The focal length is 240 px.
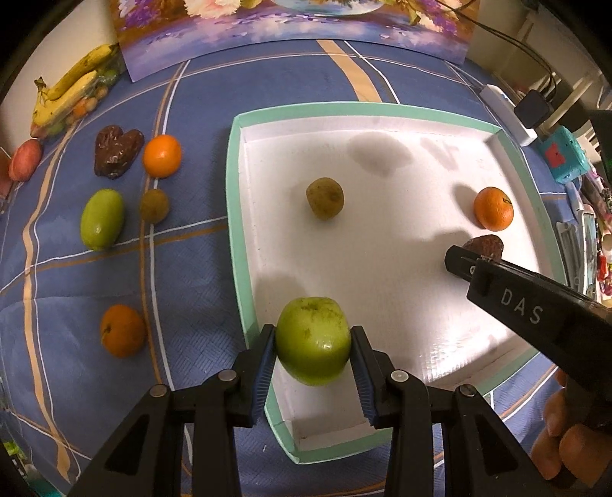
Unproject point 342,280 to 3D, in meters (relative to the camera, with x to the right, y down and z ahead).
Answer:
(0.021, 0.008, 0.146)

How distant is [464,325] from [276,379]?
0.139 meters

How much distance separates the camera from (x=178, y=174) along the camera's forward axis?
0.158m

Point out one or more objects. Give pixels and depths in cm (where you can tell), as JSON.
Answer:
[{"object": "red fruit", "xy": [25, 160]}, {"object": "green fruit", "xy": [313, 340], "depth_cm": 9.6}, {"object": "white tray", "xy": [382, 111], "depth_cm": 15.9}, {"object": "brownish-yellow round fruit", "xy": [324, 198], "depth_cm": 13.6}, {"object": "orange", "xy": [493, 208], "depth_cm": 13.9}, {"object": "small brown fruit", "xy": [153, 205], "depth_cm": 13.3}]

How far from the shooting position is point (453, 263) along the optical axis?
0.461ft

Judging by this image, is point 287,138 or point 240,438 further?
point 287,138

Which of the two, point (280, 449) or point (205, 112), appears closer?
point (280, 449)

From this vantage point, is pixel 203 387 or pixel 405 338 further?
pixel 405 338

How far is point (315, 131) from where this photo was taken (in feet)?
0.556

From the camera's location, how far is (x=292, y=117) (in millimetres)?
153

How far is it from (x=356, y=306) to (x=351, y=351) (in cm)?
4.1

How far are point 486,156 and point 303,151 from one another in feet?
0.689

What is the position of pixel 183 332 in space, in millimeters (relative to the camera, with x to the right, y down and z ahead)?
(-83, 42, 134)

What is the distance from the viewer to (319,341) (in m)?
0.096

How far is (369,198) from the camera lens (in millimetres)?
160

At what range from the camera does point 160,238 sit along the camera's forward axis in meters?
0.147

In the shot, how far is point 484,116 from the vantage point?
0.209m

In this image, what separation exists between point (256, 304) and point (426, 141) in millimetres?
207
